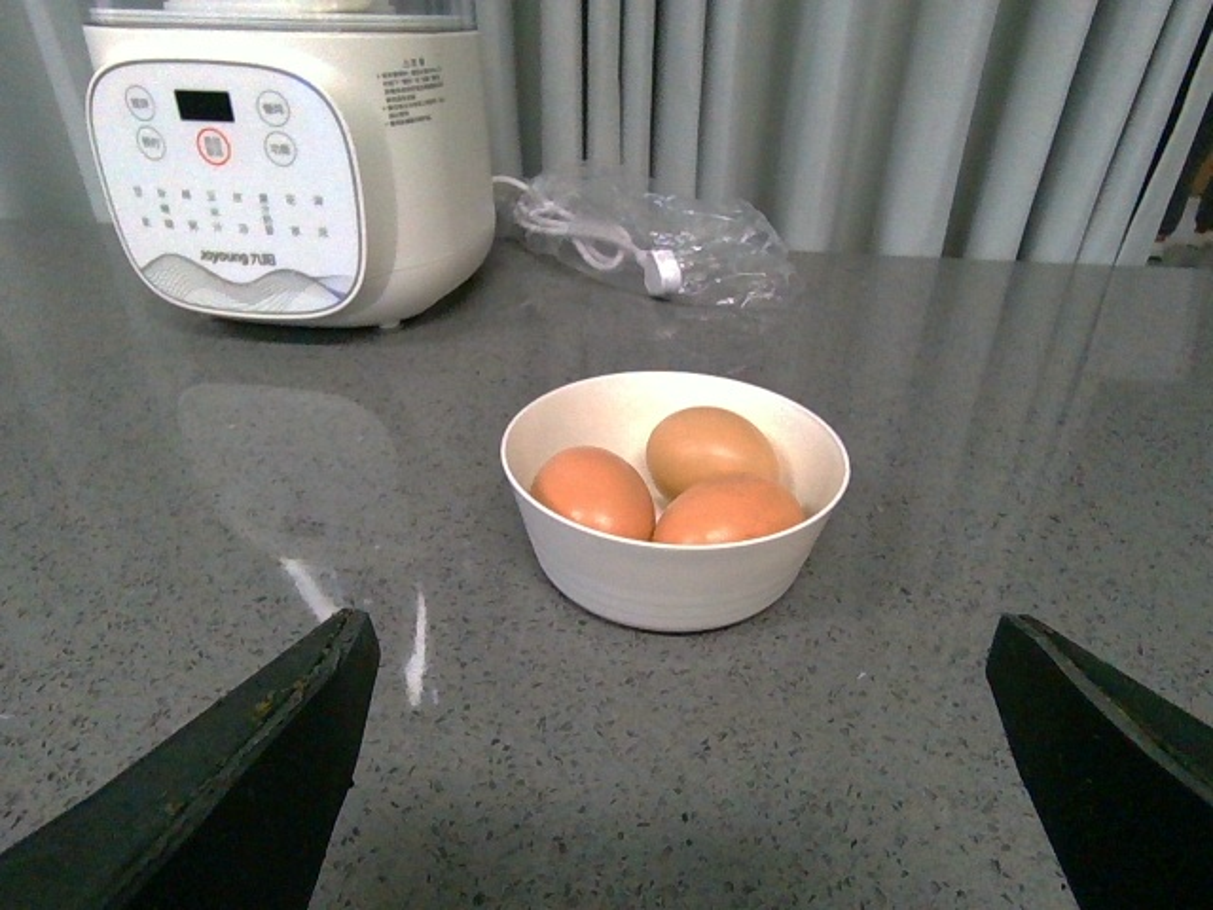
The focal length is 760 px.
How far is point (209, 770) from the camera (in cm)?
6.8
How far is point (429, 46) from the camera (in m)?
0.402
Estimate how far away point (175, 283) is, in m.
0.427
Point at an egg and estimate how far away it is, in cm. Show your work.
Position in the image: (588, 484)
Opposite edges: (544, 462), (654, 517)
Size in pixels = √((654 − 544)² + (517 − 462)²) = 123 px
True size ≈ 4.4 cm
Distance from the camera = focal length × true size ÷ size in pixels = 760 × 4.4 ÷ 123 = 27.2 cm
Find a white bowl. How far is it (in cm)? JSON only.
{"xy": [637, 582], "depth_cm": 22.7}
